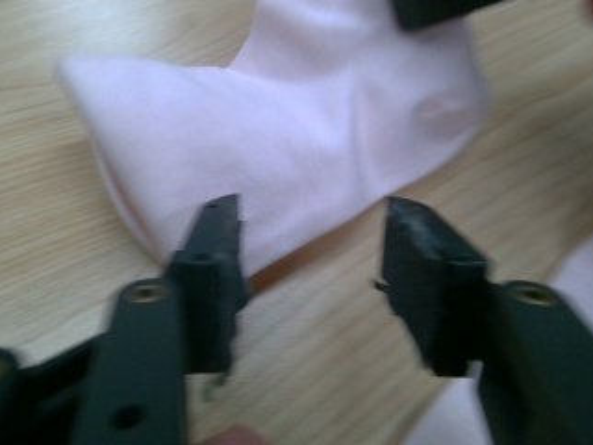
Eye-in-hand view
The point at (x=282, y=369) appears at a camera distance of 11.6 centimetres.
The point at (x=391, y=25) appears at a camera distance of 14.0 centimetres.
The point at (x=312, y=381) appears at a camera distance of 11.6 centimetres.
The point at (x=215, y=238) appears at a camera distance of 7.9 centimetres.
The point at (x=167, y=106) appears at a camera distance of 9.9 centimetres.
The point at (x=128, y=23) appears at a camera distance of 16.6 centimetres.
